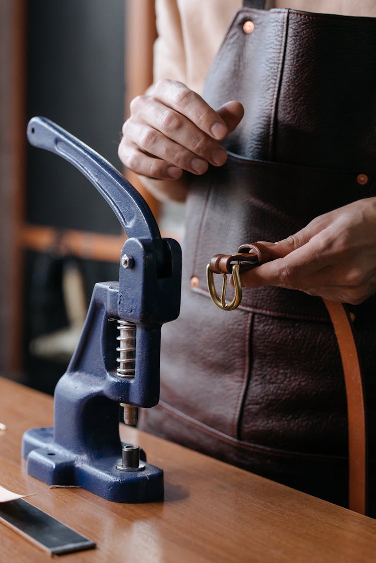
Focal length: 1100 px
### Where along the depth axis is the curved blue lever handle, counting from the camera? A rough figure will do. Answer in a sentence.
The curved blue lever handle appears at a camera distance of 102 cm.

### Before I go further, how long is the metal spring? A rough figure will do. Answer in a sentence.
The true length of the metal spring, not its pixel size, is 5 cm.

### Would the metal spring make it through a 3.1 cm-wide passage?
Yes

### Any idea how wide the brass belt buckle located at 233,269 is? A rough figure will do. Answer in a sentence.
From the image, the width of the brass belt buckle located at 233,269 is estimated at 3 cm.

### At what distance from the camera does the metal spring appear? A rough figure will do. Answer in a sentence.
The metal spring has a depth from the camera of 98 cm.

